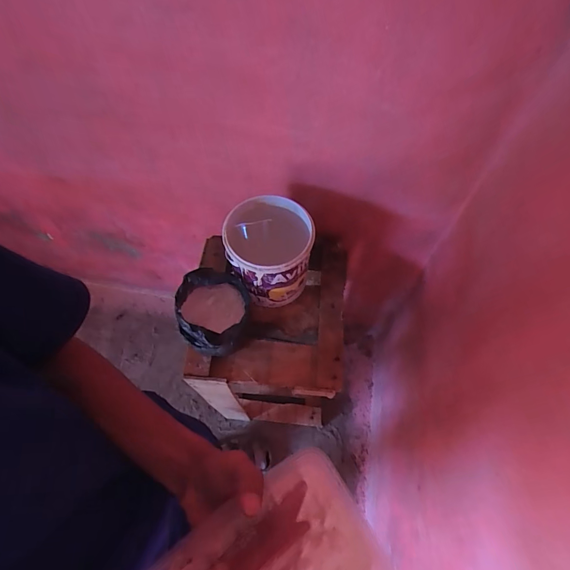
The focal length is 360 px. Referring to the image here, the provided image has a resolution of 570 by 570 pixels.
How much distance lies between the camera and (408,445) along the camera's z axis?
91.8 centimetres

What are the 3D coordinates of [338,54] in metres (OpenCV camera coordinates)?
(0.092, -0.395, 0.623)

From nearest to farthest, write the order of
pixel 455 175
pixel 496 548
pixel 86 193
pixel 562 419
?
pixel 562 419, pixel 496 548, pixel 455 175, pixel 86 193

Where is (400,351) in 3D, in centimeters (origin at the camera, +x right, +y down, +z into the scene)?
(37.6, 21.5, 118.0)

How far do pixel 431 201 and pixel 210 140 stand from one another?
50.2 cm

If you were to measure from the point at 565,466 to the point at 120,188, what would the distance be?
1.038 meters

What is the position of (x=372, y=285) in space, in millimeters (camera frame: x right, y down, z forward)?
(282, 2, 1174)

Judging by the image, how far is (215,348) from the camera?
0.748 meters

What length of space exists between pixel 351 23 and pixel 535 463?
2.210 ft

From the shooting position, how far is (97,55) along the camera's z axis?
0.641 metres

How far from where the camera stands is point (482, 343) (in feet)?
2.017

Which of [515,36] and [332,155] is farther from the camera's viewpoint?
[332,155]

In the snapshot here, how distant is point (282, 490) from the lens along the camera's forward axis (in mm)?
322

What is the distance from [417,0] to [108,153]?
684 mm

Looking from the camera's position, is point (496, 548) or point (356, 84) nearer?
point (496, 548)

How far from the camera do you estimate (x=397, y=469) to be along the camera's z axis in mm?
954

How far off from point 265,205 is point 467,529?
672mm

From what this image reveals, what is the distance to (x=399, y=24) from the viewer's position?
56.5 centimetres

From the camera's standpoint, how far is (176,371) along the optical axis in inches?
54.47

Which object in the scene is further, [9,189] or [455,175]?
[9,189]

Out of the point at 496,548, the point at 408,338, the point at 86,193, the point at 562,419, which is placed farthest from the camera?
the point at 408,338

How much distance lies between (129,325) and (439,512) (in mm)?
1248

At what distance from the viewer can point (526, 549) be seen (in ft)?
1.410
